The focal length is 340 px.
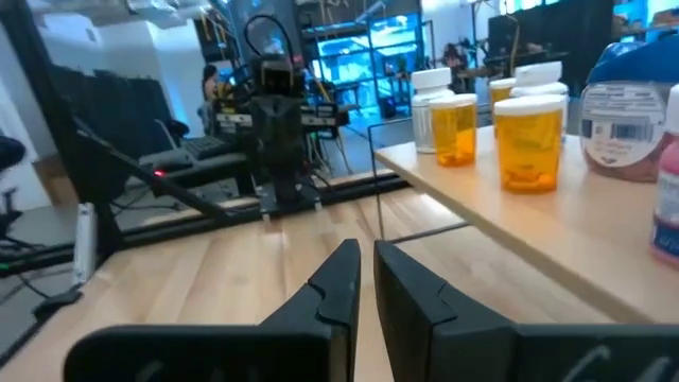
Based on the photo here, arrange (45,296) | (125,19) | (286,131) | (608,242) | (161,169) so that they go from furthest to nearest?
(125,19) → (161,169) → (45,296) → (286,131) → (608,242)

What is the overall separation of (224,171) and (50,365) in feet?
2.366

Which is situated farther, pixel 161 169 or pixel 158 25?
pixel 158 25

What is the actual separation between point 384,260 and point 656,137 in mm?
237

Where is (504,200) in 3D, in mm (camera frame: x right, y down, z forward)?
(122, 5, 248)

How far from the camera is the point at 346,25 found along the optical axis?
4.196m

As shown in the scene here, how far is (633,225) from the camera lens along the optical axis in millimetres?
189

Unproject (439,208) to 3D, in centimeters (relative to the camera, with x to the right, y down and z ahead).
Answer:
(18.6, 2.8, 61.8)

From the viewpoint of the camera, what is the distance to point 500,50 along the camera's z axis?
4110mm

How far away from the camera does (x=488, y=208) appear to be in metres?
0.239

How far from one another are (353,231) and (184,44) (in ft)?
13.971

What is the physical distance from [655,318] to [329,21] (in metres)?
4.589

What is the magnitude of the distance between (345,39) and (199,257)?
13.485ft

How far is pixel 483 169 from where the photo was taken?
1.053 ft

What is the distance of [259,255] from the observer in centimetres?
56.2

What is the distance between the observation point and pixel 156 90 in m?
3.942

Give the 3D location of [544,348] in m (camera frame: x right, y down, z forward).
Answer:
(0.021, 0.016, 0.035)

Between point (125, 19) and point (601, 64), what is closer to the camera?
point (601, 64)

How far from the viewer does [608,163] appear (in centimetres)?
25.2

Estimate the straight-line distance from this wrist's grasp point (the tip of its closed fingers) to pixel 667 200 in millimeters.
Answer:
135

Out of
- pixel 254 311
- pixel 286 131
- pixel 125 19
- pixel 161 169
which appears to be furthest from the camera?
pixel 125 19

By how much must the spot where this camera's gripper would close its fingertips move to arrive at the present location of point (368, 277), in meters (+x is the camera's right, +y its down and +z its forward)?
(0.031, 0.091, 0.335)

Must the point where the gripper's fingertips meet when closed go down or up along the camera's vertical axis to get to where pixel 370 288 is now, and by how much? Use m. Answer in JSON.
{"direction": "down", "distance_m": 0.099}

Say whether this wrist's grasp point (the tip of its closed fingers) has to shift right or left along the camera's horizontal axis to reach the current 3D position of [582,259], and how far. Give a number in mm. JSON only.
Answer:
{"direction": "right", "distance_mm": 111}

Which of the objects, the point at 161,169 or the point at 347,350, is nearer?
the point at 347,350

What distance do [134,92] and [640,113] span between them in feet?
14.265

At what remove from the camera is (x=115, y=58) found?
12.214 feet
